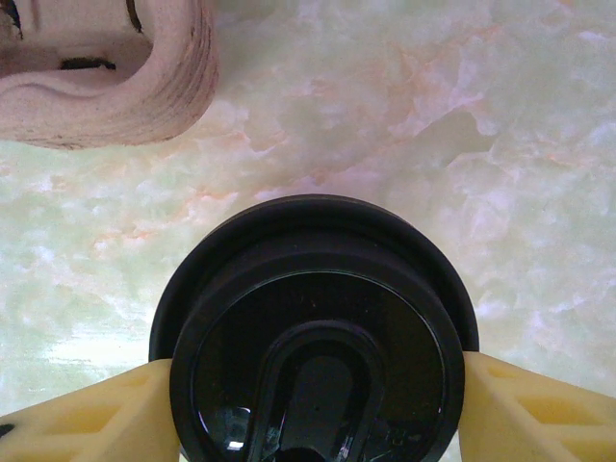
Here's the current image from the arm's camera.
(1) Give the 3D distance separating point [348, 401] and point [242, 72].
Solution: ~18.0 centimetres
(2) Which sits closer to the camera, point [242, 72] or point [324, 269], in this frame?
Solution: point [324, 269]
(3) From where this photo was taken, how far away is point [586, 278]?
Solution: ~23.3 centimetres
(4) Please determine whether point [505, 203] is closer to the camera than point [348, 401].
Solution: no
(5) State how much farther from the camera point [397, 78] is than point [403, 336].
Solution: ~12.5 centimetres
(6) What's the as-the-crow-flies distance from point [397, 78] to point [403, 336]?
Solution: ~16.9 centimetres
